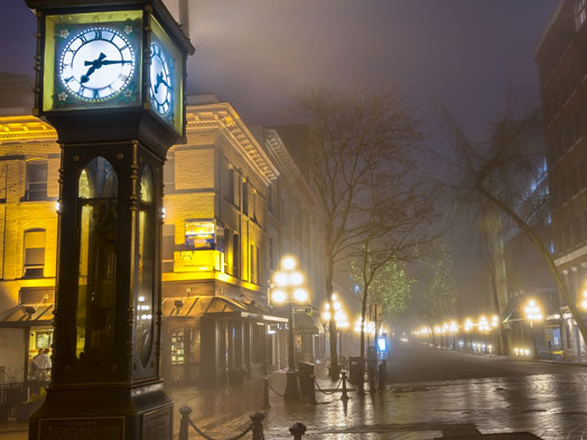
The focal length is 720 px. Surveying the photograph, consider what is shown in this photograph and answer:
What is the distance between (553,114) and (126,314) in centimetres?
5199

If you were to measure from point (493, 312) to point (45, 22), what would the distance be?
67.5m

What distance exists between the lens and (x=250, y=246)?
3974 centimetres

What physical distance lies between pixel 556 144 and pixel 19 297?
39.8 m

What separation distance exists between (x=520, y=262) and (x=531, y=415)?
5054 centimetres

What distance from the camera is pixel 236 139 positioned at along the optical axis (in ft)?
116

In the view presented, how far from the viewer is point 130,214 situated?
260 inches

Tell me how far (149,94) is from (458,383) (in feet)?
77.5

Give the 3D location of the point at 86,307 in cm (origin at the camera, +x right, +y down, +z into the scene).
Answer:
(-190, 80, 669)

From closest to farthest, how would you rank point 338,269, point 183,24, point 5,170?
1. point 183,24
2. point 5,170
3. point 338,269

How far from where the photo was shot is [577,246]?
4996cm

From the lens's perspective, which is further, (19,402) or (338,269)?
(338,269)

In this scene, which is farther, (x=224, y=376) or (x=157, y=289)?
(x=224, y=376)

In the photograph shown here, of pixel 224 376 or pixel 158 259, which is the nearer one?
pixel 158 259

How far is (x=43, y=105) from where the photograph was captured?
695 centimetres

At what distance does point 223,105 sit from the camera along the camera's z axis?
1241 inches

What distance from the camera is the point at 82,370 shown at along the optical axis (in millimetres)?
6476

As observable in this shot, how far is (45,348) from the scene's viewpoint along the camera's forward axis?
2922cm

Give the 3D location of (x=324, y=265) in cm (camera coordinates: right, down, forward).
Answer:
(306, 455, 7215)

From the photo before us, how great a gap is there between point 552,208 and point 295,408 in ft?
132

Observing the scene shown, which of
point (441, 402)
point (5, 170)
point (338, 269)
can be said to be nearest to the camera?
point (441, 402)

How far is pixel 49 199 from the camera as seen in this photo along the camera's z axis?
3069 cm

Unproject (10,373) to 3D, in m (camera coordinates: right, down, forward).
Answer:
(-11.37, 6.16, 29.37)
